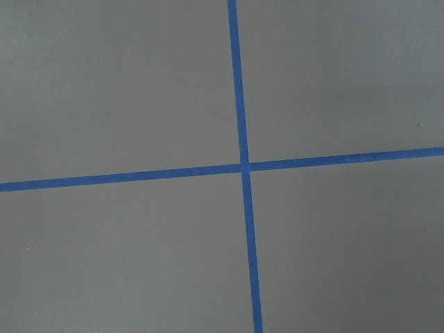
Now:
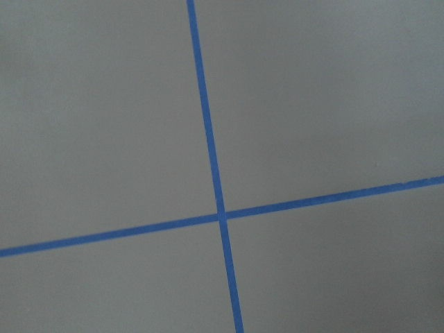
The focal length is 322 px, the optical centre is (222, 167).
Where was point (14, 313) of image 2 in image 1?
[12, 252]
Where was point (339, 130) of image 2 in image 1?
[384, 82]
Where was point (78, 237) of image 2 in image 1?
[85, 177]
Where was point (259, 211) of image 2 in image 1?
[286, 164]
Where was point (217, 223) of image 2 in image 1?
[239, 173]
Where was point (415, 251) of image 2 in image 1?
out of view
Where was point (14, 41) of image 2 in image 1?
out of view
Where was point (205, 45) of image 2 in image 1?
out of view
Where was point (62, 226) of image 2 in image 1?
[69, 163]
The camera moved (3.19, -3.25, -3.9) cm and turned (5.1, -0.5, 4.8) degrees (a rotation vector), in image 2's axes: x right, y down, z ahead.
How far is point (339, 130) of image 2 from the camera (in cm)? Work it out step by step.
Match in image 1: (384, 82)
Lens distortion: small
Without the rotation = (384, 82) rotated by (-5.1, 0.5, -4.8) degrees = (378, 99)
Shift in x = 378 − 339 = 39 px
Pixels from centre = 378 − 222 = 156 px
Depth = (focal length × move right − pixels from centre × move ahead) ÷ shift = (322 × 3.19 − 156 × (-3.9)) ÷ 39 = (1027.18 − (-608.4)) ÷ 39 = 1635.58 ÷ 39 = 41.9 cm
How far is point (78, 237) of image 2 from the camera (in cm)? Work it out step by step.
Match in image 1: (85, 177)
Lens distortion: small
Without the rotation = (85, 177) rotated by (-5.1, 0.5, -4.8) degrees = (90, 217)
Shift in y = 217 − 237 = -20 px
Pixels from centre = 217 − 167 = 50 px
Depth = (focal length × move down − pixels from centre × move ahead) ÷ shift = (322 × (-3.25) − 50 × (-3.9)) ÷ (-20) = (-1046.5 − (-195)) ÷ (-20) = -851.5 ÷ (-20) = 42.6 cm
